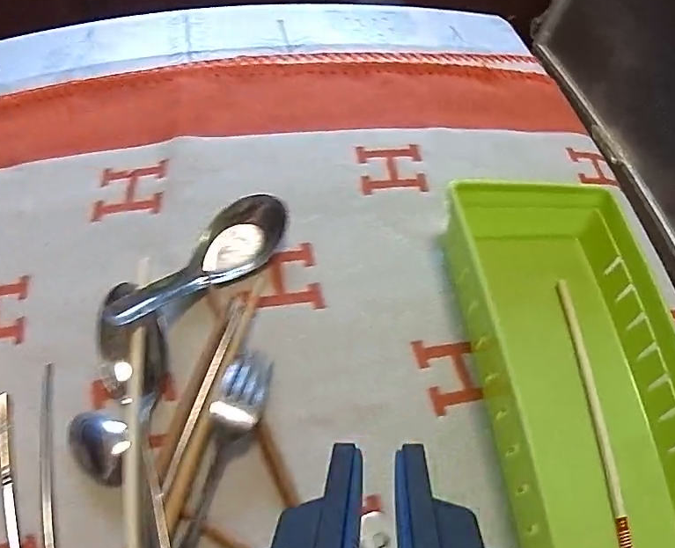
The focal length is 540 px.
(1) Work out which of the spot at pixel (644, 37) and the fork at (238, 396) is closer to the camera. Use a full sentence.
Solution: Measured from the camera, the closer of the spot at pixel (644, 37) and the fork at (238, 396) is the fork at (238, 396).
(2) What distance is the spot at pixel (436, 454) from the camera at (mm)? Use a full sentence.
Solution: From the viewpoint of this photo, the spot at pixel (436, 454) is 273mm away.
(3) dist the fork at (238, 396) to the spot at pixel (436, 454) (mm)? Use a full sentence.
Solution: The actual distance between the fork at (238, 396) and the spot at pixel (436, 454) is close to 109mm.
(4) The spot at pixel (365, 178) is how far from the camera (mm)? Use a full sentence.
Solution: The spot at pixel (365, 178) lies at roughly 375mm from the camera.
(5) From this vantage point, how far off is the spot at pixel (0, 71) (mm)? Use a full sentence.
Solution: The image puts the spot at pixel (0, 71) at a depth of 414mm.
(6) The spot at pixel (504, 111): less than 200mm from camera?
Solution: No.
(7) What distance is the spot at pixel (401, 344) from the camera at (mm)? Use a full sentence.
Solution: Relative to the camera, the spot at pixel (401, 344) sits at a depth of 307mm.
